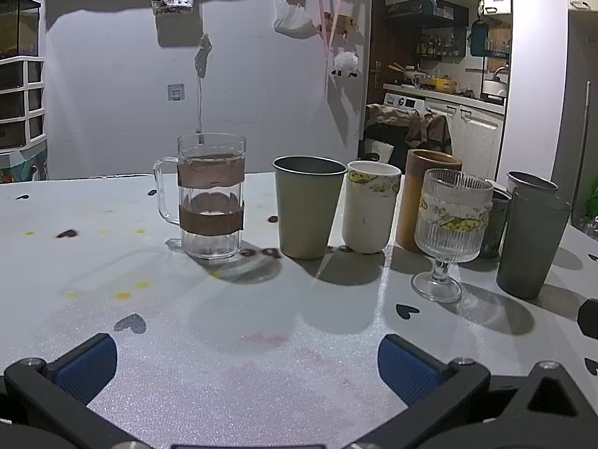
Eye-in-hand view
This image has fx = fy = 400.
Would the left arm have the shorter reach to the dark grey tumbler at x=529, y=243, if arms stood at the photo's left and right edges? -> no
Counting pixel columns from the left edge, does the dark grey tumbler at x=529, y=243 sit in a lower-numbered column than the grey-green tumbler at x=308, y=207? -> no
